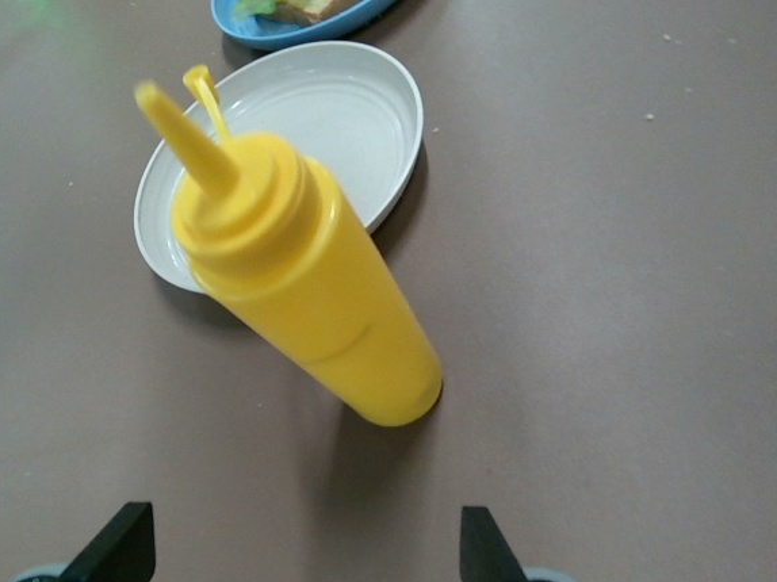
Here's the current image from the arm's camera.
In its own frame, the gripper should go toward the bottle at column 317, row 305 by 0 cm right and 7 cm up.
